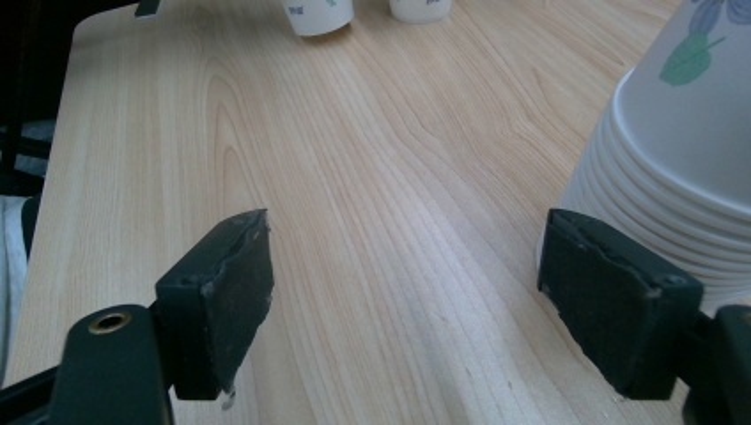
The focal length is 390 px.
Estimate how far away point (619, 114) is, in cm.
11.8
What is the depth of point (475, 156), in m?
0.238
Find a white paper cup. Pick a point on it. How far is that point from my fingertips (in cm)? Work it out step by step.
Where the fingertips would meet: at (405, 234), depth ≈ 11.2 cm
White paper cup: at (314, 23), depth ≈ 30.4 cm
Forward = object depth − fingertip depth = 30.4 − 11.2 = 19.2 cm
Right of the fingertips ≈ -5.7 cm
Down from the fingertips ≈ -15.6 cm
Straight-line distance = √(forward² + right² + down²) = √(19.2² + (-5.7)² + (-15.6)²) = 25.4 cm
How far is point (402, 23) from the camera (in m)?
0.332
